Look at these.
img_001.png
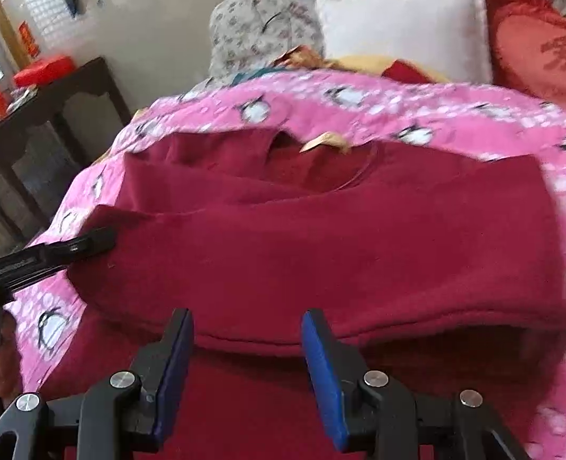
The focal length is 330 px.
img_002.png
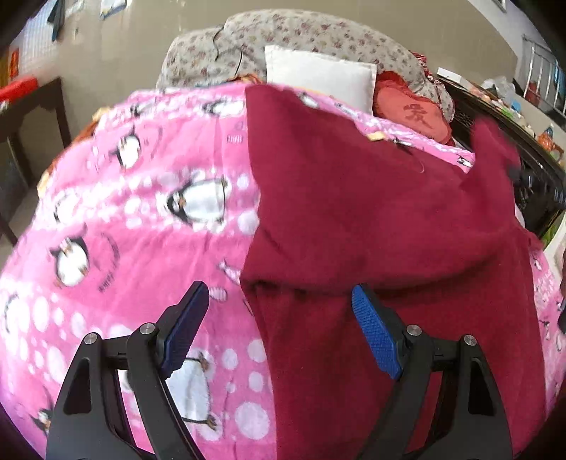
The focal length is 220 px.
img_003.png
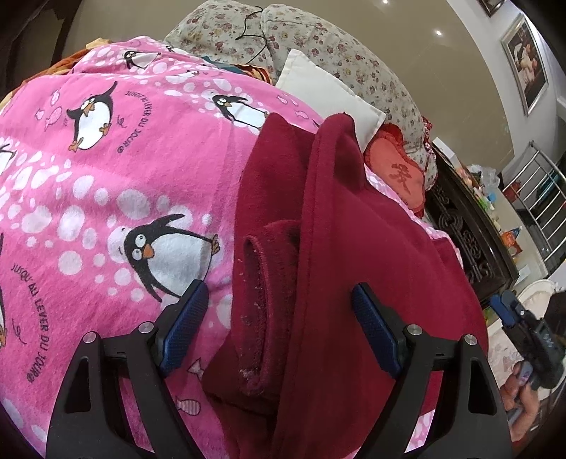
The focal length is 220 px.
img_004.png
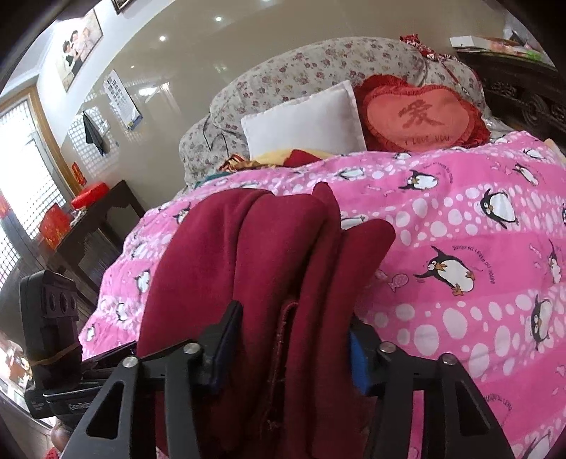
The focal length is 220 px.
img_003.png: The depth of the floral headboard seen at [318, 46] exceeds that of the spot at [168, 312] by 445mm.
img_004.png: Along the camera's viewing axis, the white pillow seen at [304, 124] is 564mm out.
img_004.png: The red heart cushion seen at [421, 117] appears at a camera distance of 431mm.
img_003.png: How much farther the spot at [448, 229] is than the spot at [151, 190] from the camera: 862mm.
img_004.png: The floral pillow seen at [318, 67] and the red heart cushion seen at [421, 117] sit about 381mm from each other.
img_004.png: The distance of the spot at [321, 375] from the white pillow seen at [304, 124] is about 645mm.
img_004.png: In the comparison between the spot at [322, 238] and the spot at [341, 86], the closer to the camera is the spot at [322, 238].
